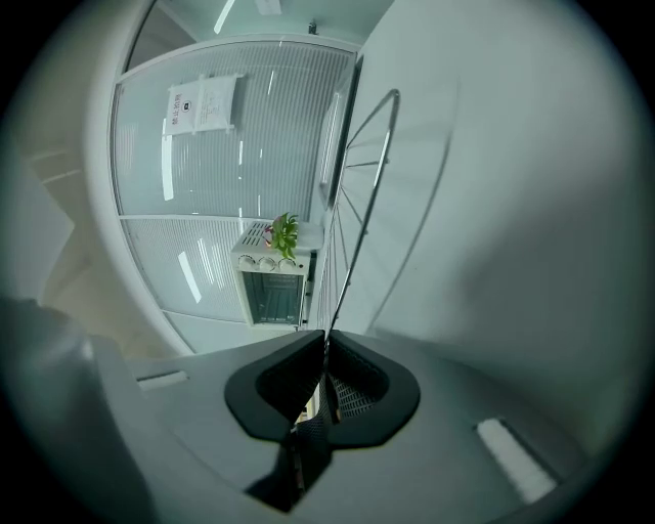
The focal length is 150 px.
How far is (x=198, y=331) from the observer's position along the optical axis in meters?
1.404

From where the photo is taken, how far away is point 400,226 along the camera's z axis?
0.098 metres

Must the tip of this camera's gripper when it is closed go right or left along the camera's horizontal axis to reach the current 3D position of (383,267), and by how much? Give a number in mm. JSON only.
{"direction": "right", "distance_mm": 50}

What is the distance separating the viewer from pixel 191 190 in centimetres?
71.1

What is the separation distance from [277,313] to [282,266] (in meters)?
0.361

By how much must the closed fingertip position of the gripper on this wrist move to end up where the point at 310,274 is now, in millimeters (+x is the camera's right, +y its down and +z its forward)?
(-57, 9, 454)

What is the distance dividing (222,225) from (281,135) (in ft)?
2.104

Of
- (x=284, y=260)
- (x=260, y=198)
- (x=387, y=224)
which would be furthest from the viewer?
(x=260, y=198)

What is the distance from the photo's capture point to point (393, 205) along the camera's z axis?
0.348ft

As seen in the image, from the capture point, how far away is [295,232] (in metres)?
0.344

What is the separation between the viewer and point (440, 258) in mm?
65

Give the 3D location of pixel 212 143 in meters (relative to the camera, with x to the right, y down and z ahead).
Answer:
(-0.632, -0.623, 0.609)

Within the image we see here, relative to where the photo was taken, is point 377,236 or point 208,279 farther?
point 208,279

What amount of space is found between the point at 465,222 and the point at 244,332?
1.911 metres

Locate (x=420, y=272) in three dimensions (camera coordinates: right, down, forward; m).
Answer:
(0.051, 0.008, 0.078)

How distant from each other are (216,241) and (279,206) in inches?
19.88

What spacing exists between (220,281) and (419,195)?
1.377 metres

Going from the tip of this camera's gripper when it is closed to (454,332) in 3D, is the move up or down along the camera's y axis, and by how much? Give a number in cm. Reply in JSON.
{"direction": "up", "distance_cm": 2.1}

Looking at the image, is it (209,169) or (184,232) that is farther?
(184,232)

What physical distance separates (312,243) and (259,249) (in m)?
0.183

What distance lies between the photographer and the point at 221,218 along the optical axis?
0.836 m

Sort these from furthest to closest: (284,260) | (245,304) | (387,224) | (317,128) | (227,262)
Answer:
1. (227,262)
2. (317,128)
3. (245,304)
4. (284,260)
5. (387,224)

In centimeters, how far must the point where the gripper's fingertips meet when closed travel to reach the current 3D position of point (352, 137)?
26.0

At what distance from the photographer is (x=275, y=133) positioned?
0.656 m

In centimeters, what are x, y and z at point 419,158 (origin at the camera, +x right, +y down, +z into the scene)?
(5.5, -6.1, 7.6)

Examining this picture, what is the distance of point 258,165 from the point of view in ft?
2.389
